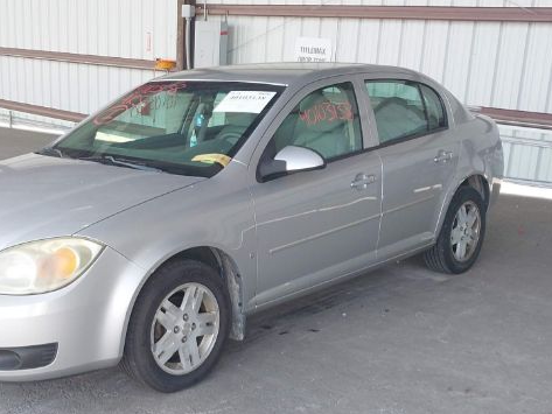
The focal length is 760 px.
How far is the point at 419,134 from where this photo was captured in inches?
201

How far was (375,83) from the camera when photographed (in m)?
4.83

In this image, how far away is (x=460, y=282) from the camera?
219 inches

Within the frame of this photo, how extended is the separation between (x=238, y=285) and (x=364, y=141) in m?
1.30

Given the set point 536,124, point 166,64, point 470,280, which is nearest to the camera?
point 470,280

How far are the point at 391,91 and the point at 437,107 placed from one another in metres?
0.53

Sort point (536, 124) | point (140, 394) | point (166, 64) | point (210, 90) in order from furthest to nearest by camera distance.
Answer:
point (166, 64) → point (536, 124) → point (210, 90) → point (140, 394)

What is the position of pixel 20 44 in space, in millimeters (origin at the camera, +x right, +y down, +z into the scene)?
(-4959, -3164, 14507)

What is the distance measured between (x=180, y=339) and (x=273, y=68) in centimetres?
189

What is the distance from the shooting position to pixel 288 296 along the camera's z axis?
4.17 metres

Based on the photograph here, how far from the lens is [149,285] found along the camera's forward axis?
11.1 feet

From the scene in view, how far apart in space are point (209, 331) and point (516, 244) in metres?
3.81

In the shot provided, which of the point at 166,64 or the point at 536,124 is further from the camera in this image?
the point at 166,64

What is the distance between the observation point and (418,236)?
5.15 metres

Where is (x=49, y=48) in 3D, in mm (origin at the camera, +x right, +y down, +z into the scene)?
(-4170, -2936, 13825)

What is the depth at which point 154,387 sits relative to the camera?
3.52 metres

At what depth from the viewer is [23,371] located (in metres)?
3.10

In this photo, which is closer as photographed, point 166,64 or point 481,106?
point 481,106

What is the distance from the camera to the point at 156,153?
4.13 m

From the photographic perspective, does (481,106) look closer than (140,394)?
No

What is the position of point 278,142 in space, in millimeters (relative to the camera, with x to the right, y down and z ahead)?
(9, -338, 4070)

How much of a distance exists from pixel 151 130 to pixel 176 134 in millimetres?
186

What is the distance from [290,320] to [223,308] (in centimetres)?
100
